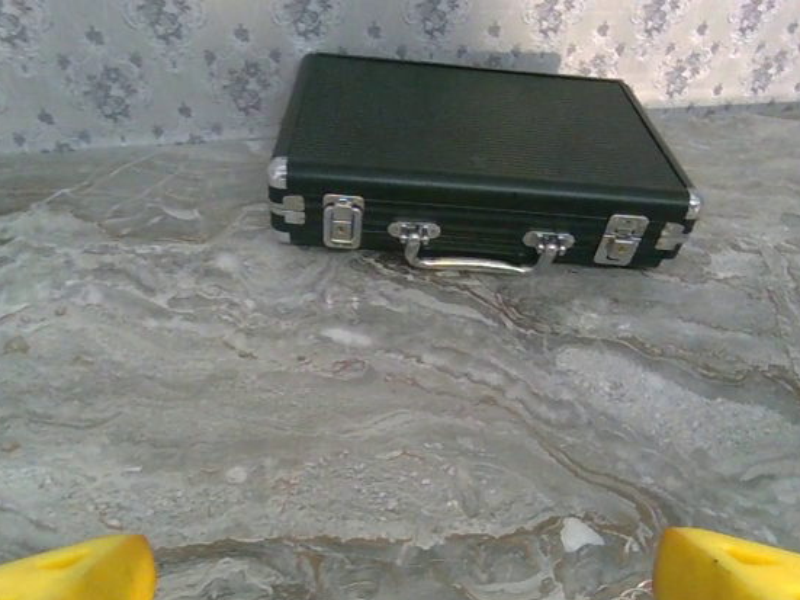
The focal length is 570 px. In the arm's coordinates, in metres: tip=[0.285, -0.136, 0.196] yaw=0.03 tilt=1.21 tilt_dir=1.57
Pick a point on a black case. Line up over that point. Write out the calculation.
Black case: at (449, 166)
Where the gripper would land: below the image
Gap right in the image ≈ 0.043 m
Gap up in the image ≈ 0.318 m
Image right, in the arm's axes = (cos(yaw), sin(yaw)) = (cos(0.03), sin(0.03)) = (1.000, 0.030)
Image up, in the arm's axes = (-sin(yaw), cos(yaw)) = (-0.030, 1.000)
Move = gap right × image right + gap up × image up = 0.043 × (1.000, 0.030) + 0.318 × (-0.030, 1.000) = (0.033, 0.319) m
Goal = tip + move = (0.285, -0.136) + (0.033, 0.319) = (0.318, 0.183) m
Length of the move = √(0.033² + 0.319²) = 0.321 m
Lined up before moving (within 0.02 m)? 0.321 ≥ 0.02, so no
